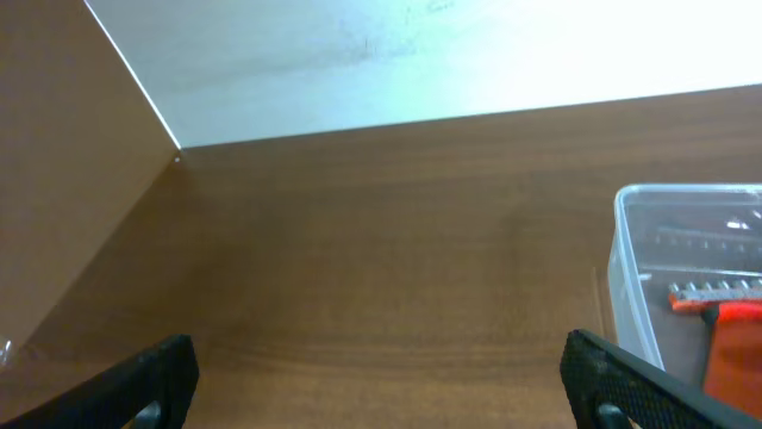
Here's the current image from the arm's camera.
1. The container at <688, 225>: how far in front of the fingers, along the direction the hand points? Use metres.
around 0.220 m
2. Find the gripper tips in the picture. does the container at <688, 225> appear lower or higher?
higher
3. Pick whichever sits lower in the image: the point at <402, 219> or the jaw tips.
the jaw tips
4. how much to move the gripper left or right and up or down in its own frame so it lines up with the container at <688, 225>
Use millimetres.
right 263 mm and down 80 mm
